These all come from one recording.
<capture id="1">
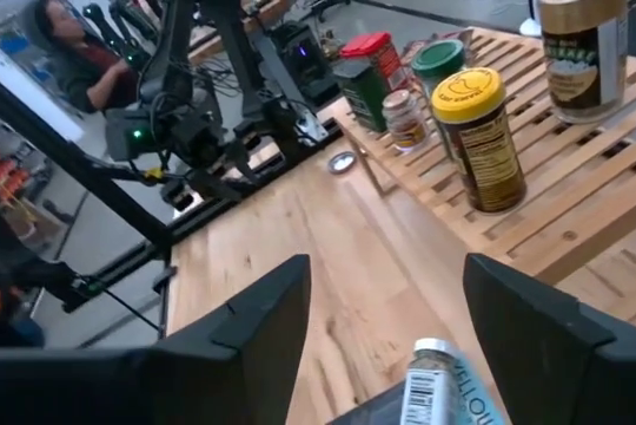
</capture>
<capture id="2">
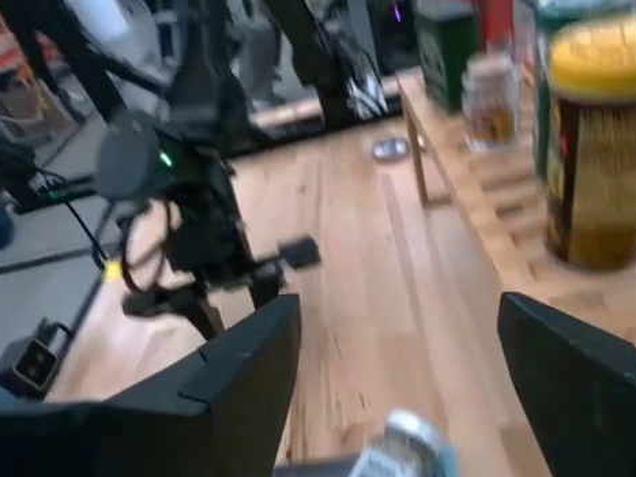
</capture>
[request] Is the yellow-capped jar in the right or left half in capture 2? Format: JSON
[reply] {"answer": "right"}
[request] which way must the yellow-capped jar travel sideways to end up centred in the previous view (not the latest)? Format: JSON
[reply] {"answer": "left"}
